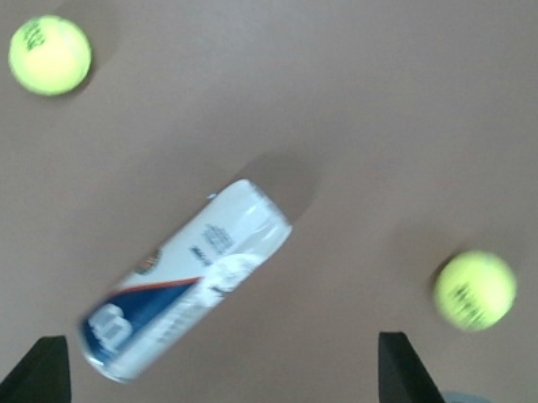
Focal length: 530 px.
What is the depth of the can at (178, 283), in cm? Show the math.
True size ≈ 21.6 cm
Edge pixels: (90, 363), (271, 200)
Size in pixels = √((271 − 90)² + (363 − 200)²) = 244 px
Depth = focal length × true size ÷ size in pixels = 530 × 21.6 ÷ 244 = 46.9 cm
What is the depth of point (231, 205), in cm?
47.1
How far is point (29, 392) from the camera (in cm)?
12.4
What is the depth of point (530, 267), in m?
0.56
